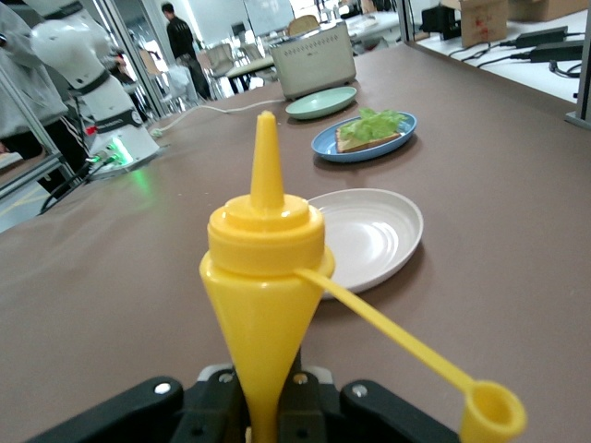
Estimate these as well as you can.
depth to the point at <44, 287> (mm)	563
lettuce pixel	<373, 122>
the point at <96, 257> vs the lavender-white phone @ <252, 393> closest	Lavender-white phone not found
camera depth of the point at <159, 180> (mm)	861
blue plate position in the image	<323, 145>
